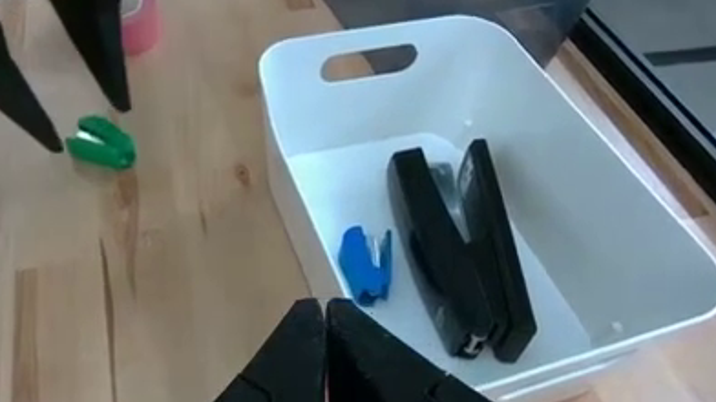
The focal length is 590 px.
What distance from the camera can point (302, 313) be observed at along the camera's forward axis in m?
0.096

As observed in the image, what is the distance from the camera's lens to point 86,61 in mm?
310

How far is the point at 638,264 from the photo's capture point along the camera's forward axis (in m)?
0.275

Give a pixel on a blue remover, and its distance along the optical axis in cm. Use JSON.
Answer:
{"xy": [366, 262], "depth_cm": 29.7}

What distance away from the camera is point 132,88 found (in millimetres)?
385

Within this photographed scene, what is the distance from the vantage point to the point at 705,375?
1.015ft

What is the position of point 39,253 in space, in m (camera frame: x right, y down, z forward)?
(-0.167, 0.027, 0.292)

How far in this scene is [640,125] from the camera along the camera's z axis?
1.426ft

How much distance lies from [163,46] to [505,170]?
25.1 centimetres

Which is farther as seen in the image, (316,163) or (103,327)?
(316,163)

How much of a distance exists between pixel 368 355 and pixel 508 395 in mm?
169

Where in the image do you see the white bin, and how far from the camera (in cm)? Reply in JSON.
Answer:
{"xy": [649, 234], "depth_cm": 26.9}

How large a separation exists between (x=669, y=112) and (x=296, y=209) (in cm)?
27.2

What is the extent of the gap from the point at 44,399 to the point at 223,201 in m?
0.140

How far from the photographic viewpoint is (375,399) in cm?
7.3

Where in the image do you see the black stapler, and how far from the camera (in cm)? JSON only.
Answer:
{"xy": [457, 253], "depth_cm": 29.2}

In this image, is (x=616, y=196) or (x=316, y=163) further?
(x=316, y=163)

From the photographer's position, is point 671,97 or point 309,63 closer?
point 309,63

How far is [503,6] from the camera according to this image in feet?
1.224

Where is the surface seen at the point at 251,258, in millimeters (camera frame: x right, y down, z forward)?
(-57, 31, 311)

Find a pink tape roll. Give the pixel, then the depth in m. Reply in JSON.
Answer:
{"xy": [139, 19], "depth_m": 0.398}
